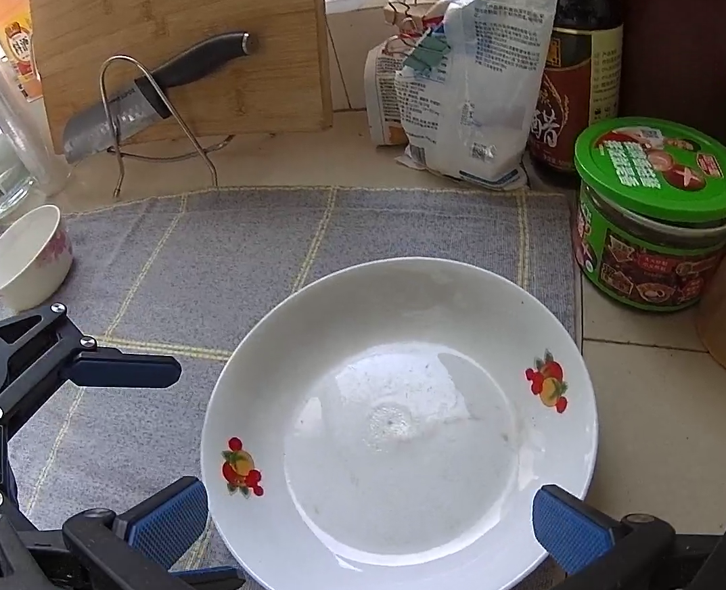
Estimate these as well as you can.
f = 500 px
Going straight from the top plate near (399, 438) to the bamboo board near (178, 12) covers 37.2 cm.
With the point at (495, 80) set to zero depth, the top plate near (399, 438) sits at -6.2 cm.
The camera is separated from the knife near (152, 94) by 38.6 cm.
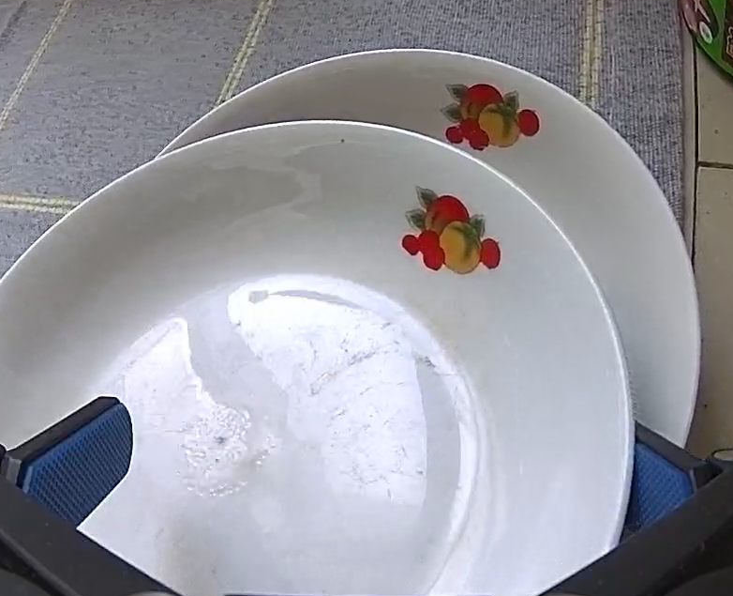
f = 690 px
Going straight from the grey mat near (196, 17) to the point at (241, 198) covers 17.7 cm.
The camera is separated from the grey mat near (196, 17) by 30.5 cm.
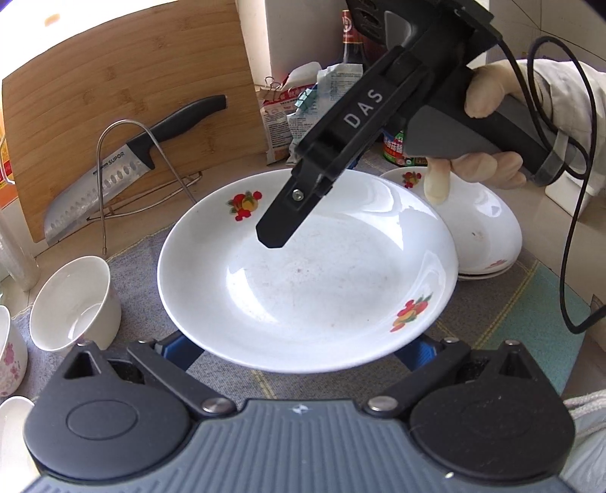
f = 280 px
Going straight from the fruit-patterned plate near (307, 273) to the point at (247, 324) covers 5.2 cm.
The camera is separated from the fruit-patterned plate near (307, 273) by 17.3 cm.
